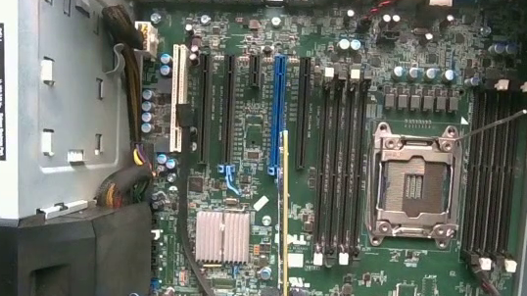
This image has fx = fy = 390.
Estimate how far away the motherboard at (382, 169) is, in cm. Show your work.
Real size: about 30.5 cm
Edge pixels: (156, 161), (522, 174)
Apparent size = sqrt((522 - 156)^2 + (174 - 161)^2) = 366 px
Distance from the camera = focal length * real size / apparent size = 390 * 30.5 / 366 = 32.5 cm
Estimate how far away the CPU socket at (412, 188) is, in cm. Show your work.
Real size: about 8.3 cm
Edge pixels: (410, 236), (416, 136)
Apparent size = sqrt((416 - 410)^2 + (236 - 136)^2) = 100 px
Distance from the camera = focal length * real size / apparent size = 390 * 8.3 / 100 = 32.4 cm
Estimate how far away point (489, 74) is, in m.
0.31
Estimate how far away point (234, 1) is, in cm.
31.1
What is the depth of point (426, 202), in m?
0.32
